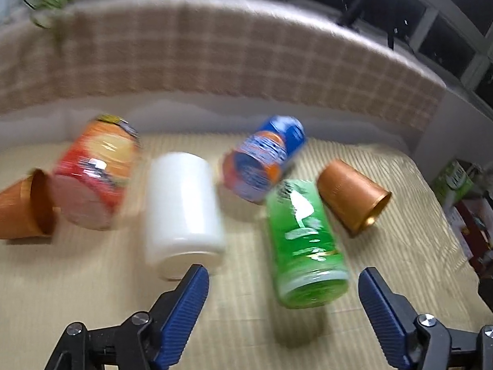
Q1. Placing a thin print of this photo face down on a lightbox and looking down through the paper, which side would the orange-red printed cup at (95,176) appear on: right or left?
A1. right

Q2. To put the orange-red printed cup at (95,176) dead centre, is aiming the camera a bit more to the right the correct fix?
A2. no

Q3. A rangefinder aimed at the orange-red printed cup at (95,176) accidentally measured the blue cup at (264,158) instead. Is the resulting reading for the orange-red printed cup at (95,176) too high or too low?
A3. too high

